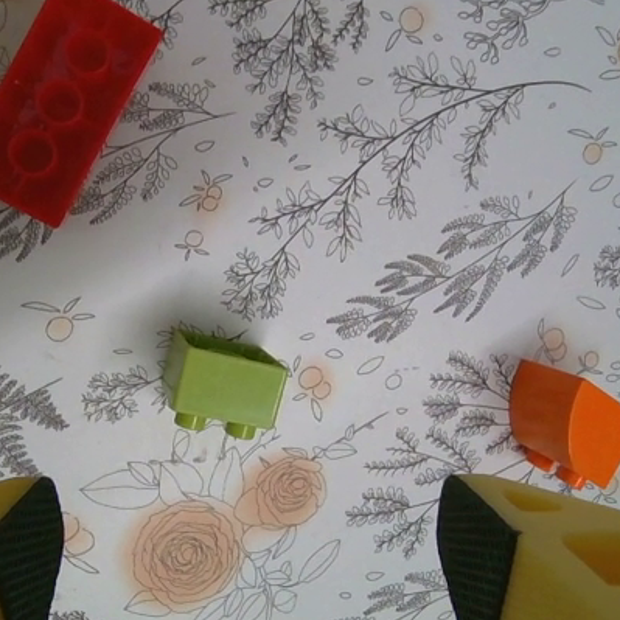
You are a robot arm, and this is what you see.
Question: If the orange lego at (566, 421) had to be moved to sit on the centre marker, should it go left or right?
Answer: Left

Question: Suppose the red lego at (83, 56) moved straight down the image without any sideways drift. Would it end up in the left half of the frame?
Answer: Yes

Question: Which direction should the red lego at (83, 56) be nudged, right or left, to bring it sideways toward the orange lego at (566, 421) in the picture?
Answer: Right

